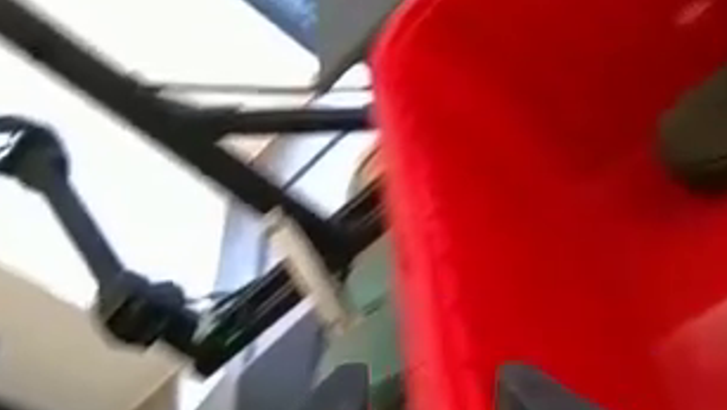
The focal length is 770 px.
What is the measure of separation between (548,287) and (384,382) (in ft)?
0.84

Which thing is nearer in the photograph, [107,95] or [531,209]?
[531,209]

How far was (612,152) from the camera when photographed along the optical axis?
0.58 metres

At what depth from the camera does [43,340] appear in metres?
3.10

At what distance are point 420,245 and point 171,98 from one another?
464mm

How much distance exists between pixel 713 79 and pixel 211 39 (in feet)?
11.07

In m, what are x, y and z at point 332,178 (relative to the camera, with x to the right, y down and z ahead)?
(-0.034, -0.028, 0.871)

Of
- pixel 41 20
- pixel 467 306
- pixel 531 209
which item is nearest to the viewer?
pixel 467 306

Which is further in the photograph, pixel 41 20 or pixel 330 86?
pixel 330 86

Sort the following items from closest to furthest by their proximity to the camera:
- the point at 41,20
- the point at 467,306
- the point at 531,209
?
the point at 467,306, the point at 531,209, the point at 41,20

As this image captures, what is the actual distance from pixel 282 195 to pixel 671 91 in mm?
399

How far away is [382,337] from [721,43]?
1.121ft

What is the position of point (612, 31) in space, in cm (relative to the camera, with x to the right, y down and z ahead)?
(16.8, -11.6, 53.0)

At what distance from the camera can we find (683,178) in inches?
19.60

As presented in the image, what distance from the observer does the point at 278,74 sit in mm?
3842

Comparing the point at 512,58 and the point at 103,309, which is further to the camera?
the point at 103,309

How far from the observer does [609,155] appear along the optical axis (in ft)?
1.90

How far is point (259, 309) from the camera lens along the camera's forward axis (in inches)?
36.26

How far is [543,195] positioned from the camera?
1.782ft

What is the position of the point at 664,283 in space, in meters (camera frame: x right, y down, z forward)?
(0.192, 0.050, 0.488)

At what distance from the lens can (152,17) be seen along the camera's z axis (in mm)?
3558

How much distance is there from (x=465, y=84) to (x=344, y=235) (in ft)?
1.08

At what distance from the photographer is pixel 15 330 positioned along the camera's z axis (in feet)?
10.02
